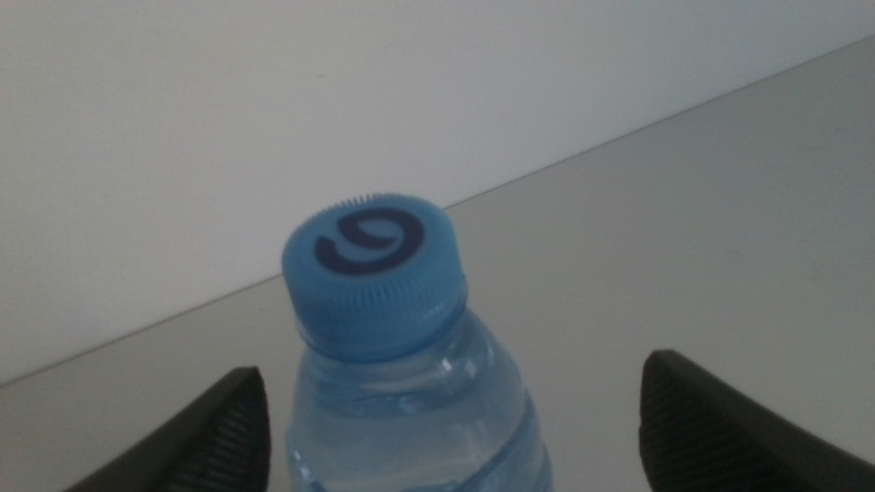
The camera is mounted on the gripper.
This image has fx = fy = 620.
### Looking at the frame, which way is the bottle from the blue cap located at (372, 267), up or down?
down

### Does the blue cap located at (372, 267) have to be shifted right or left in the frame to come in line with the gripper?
right

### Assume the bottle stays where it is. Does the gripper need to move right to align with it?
No.

